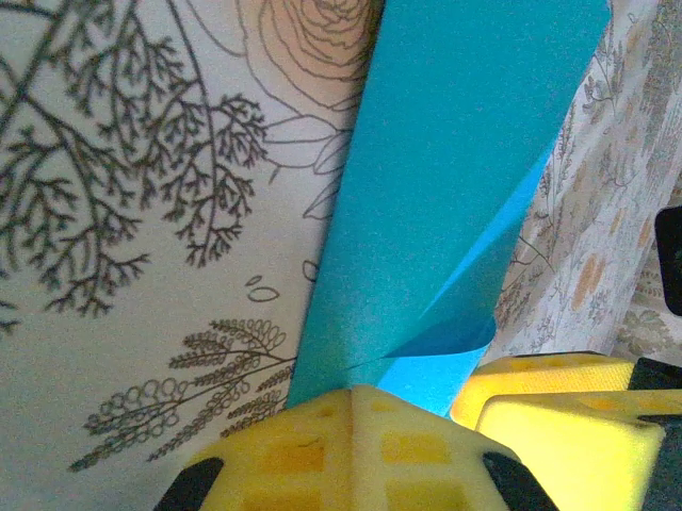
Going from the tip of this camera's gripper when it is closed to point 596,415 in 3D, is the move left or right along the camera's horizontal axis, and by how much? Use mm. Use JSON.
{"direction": "right", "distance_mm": 58}

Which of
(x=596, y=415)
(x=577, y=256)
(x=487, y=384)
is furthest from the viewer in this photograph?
(x=577, y=256)

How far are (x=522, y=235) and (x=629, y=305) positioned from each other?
1.674ft

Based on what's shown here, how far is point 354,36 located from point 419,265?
0.052 metres

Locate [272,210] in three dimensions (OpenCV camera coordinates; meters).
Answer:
(-0.011, -0.007, 0.063)

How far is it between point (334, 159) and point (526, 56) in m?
0.067

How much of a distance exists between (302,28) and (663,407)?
12.0 centimetres

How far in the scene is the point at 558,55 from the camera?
11.4 centimetres

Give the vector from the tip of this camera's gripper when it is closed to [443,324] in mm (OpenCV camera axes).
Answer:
(26, -15, 24)

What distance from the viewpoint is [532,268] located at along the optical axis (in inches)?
6.74

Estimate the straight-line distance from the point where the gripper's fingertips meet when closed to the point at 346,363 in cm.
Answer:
1.2

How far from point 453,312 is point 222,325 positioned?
0.250 feet

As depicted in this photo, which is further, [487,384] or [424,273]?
[487,384]

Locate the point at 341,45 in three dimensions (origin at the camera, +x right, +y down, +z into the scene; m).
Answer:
(0.000, -0.032, 0.063)

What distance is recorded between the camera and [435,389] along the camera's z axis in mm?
123

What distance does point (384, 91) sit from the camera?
0.072 meters

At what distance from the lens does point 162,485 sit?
63mm

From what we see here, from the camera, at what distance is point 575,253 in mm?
223

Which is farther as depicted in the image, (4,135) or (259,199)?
(259,199)

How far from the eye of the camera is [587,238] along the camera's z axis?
235 mm

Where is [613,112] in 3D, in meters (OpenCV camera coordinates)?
(0.126, -0.068, 0.193)

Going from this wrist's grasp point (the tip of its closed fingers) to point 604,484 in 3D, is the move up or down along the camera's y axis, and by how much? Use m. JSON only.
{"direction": "down", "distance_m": 0.017}

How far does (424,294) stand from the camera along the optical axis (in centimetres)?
10.4

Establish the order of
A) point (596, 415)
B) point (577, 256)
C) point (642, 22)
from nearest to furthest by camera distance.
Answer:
point (596, 415) < point (642, 22) < point (577, 256)

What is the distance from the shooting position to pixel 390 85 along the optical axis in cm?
7.3

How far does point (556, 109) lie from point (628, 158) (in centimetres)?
16.7

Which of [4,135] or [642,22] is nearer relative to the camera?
[4,135]
